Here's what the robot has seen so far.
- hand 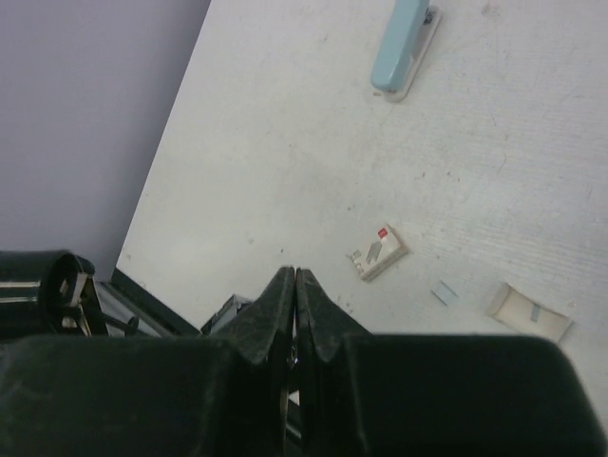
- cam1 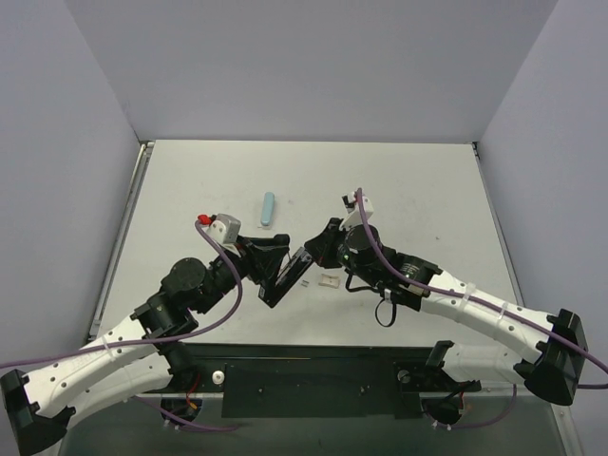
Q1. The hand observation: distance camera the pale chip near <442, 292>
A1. roughly 33.1cm

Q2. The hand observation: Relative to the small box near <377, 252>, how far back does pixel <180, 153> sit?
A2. roughly 24.8cm

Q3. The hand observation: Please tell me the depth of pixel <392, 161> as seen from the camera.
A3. roughly 38.8cm

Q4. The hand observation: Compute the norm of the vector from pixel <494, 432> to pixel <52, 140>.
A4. roughly 69.6cm

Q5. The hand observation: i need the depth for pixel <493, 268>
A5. roughly 31.3cm

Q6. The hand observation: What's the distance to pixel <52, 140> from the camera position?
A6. roughly 57.6cm

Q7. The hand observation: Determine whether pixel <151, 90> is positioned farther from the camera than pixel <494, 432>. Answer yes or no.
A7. yes

